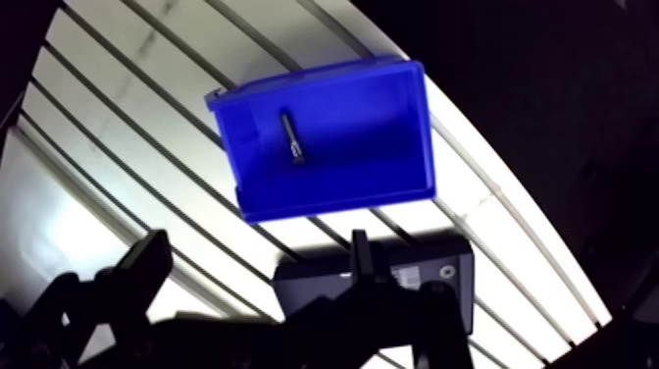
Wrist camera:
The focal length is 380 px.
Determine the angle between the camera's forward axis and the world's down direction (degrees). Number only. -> 26
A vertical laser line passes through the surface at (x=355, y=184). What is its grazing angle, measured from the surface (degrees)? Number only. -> 7
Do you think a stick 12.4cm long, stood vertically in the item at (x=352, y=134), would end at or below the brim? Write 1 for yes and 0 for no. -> 0
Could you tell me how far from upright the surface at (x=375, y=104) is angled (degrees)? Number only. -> 89
